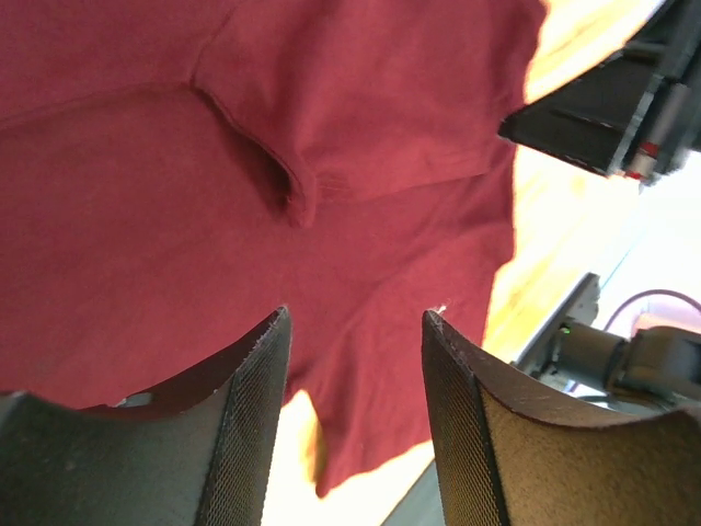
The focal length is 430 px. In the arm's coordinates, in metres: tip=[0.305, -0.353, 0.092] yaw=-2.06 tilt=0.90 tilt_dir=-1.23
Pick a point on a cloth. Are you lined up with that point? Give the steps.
Cloth: pixel (215, 163)
Going straight down, the gripper lands at: (247, 276)
Error right in the image ≈ -0.014 m
Error up in the image ≈ 0.054 m
Image right, in the arm's axes = (cos(yaw), sin(yaw)) = (cos(-2.06), sin(-2.06)) = (-0.470, -0.883)
Image up, in the arm's axes = (-sin(yaw), cos(yaw)) = (0.883, -0.470)
Move = error right × image right + error up × image up = -0.014 × (-0.470, -0.883) + 0.054 × (0.883, -0.470) = (0.054, -0.013) m
Goal = tip + move = (0.305, -0.353) + (0.054, -0.013) = (0.359, -0.366) m
Length of the move = √(0.054² + (-0.013)²) = 0.056 m
Lined up (within 0.02 m)? 0.056 ≥ 0.02, so no
